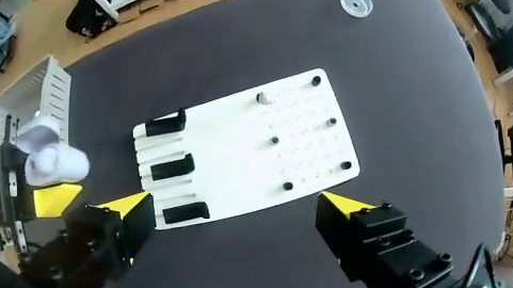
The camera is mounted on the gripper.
From the image, the width of the board at (x=246, y=147) is estimated at 16.1 centimetres.
